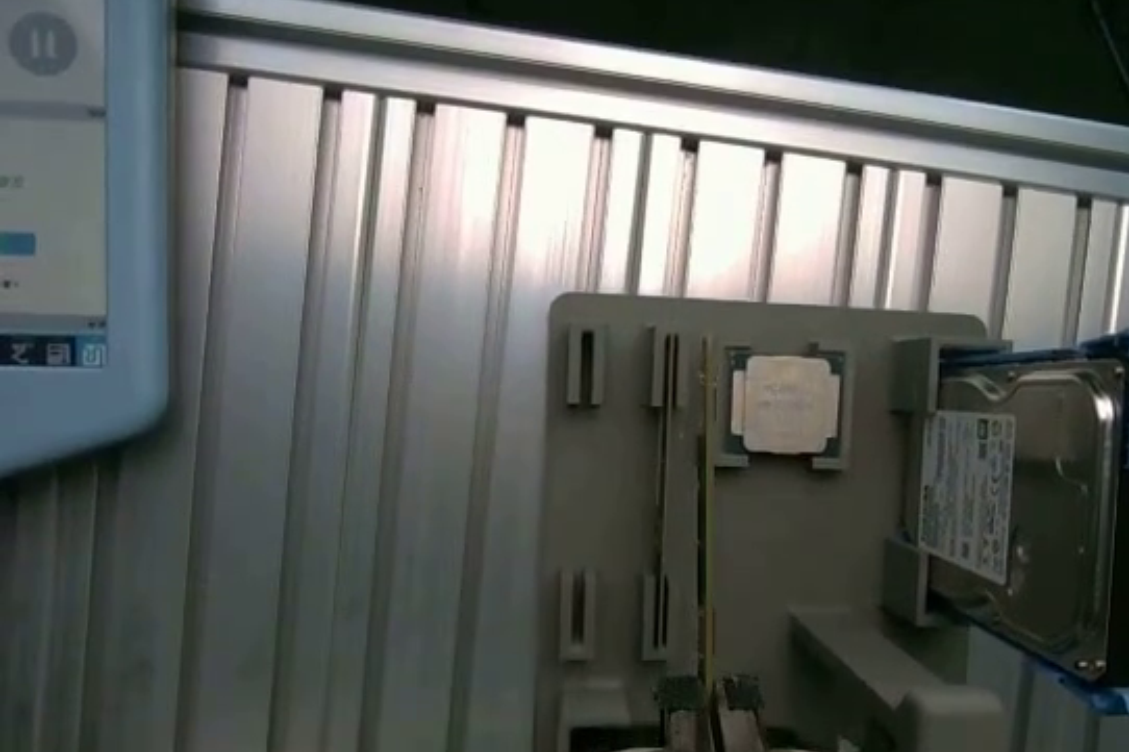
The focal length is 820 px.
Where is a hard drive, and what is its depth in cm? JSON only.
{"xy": [1044, 498], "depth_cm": 27.3}
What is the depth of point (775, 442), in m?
0.37
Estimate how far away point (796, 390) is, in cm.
36.7
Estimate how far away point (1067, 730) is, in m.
0.41
